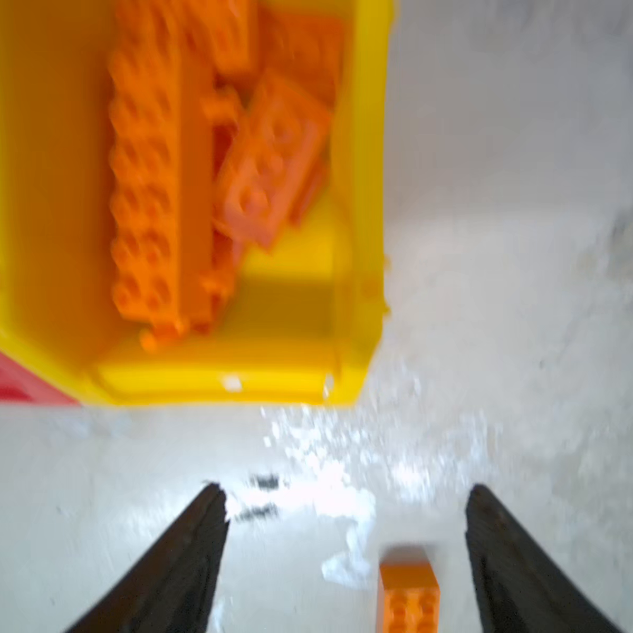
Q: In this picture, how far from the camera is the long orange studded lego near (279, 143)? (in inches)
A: Approximately 6.0 in.
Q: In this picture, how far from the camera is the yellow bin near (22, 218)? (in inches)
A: Approximately 4.2 in.
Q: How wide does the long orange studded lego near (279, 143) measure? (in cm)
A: Approximately 3.5 cm.
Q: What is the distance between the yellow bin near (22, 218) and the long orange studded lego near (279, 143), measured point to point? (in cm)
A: Approximately 9.2 cm.
